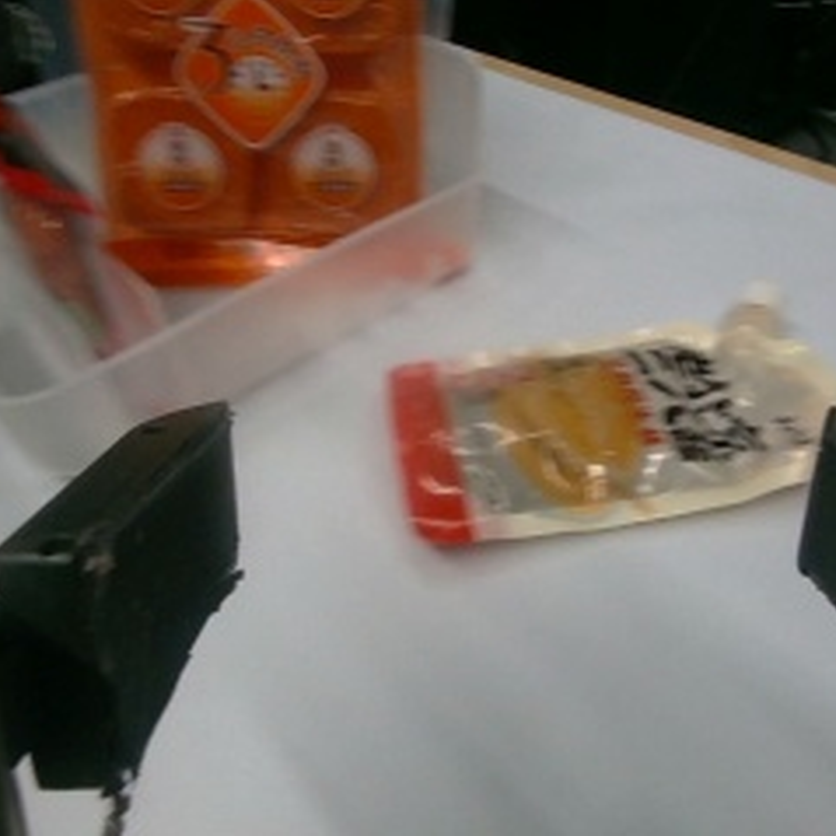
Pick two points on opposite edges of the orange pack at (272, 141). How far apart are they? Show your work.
True size ≈ 14.3 cm
Edge pixels: (99, 141), (421, 141)
Apparent size = 421 − 99 = 322 px
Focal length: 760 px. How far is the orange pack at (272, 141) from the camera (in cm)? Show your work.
Distance = focal length × true size / apparent size = 760 × 14.3 / 322 = 33.8 cm
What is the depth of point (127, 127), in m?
0.332
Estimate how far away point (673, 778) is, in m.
0.197
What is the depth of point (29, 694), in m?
0.066
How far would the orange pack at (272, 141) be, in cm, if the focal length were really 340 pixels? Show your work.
Distance = focal length × true size / apparent size = 340 × 14.3 / 322 = 15.1 cm
